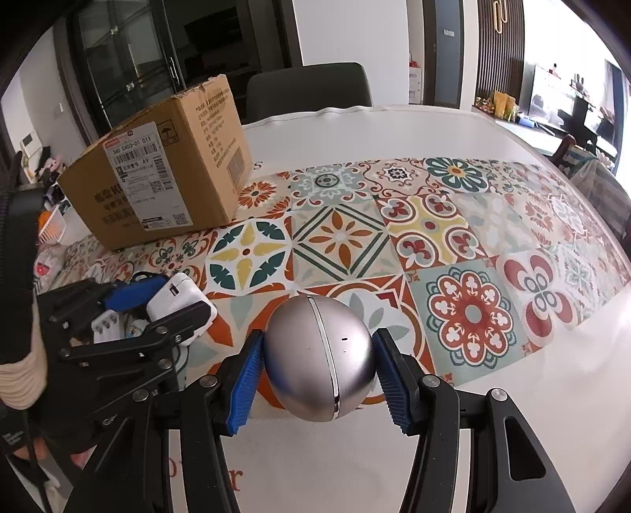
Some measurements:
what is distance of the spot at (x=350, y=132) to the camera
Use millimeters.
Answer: Somewhere near 382 millimeters.
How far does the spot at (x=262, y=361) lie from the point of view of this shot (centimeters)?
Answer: It's 11.1 centimeters away.
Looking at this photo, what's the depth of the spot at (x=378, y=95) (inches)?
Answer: That's 44.0 inches.
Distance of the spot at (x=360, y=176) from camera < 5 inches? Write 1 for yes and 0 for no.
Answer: 0
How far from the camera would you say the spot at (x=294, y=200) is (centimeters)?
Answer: It's roughly 26.9 centimeters from the lens.
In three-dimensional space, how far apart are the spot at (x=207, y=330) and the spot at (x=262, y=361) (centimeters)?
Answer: They're about 9.5 centimeters apart.
